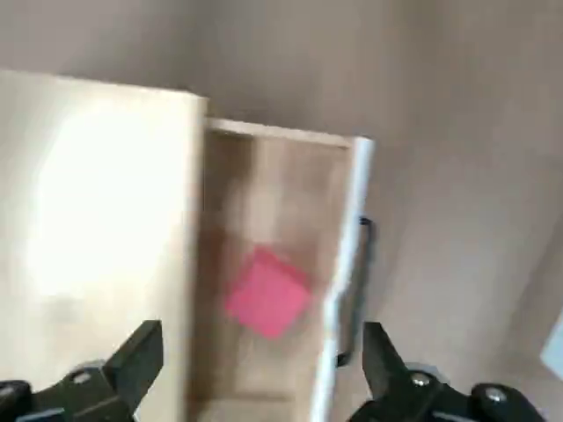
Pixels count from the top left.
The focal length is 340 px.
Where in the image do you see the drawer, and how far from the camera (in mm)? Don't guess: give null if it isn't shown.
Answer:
(x=272, y=387), 475 millimeters
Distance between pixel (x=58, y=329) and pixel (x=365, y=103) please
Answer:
Measured point to point, pixel (x=58, y=329) and pixel (x=365, y=103) are 435 millimeters apart.
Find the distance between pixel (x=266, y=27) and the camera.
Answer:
Judging by eye, pixel (x=266, y=27) is 446 millimeters from the camera.
